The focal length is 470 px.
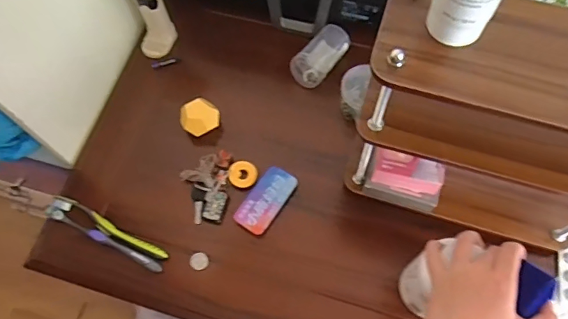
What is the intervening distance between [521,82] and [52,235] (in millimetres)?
593

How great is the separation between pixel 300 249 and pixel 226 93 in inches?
10.93

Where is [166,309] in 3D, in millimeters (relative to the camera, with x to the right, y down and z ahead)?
(-155, 197, 624)

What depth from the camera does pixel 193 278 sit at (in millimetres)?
619

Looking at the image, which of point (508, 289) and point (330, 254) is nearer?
point (508, 289)

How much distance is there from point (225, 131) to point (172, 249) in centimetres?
19.5

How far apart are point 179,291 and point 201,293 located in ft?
0.097

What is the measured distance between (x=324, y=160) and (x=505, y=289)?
1.006 feet

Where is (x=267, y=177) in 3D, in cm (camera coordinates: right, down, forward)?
(-2.3, 2.4, 65.7)

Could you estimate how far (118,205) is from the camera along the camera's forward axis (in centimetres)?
66.4

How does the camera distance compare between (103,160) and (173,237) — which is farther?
(103,160)

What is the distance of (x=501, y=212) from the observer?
0.615 meters

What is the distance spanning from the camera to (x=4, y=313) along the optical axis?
131.5cm

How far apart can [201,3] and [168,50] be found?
10.5 cm

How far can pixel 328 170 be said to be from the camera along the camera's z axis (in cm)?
66.1

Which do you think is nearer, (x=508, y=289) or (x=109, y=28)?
(x=508, y=289)

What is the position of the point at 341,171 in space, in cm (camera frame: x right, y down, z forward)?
(7.9, 1.7, 65.5)

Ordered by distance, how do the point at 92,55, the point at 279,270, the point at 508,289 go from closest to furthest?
the point at 508,289
the point at 279,270
the point at 92,55

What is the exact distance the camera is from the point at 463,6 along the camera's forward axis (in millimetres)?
351

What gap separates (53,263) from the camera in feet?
2.082

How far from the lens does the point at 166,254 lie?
626 millimetres

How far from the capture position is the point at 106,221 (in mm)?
644

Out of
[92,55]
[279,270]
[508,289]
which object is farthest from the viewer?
[92,55]
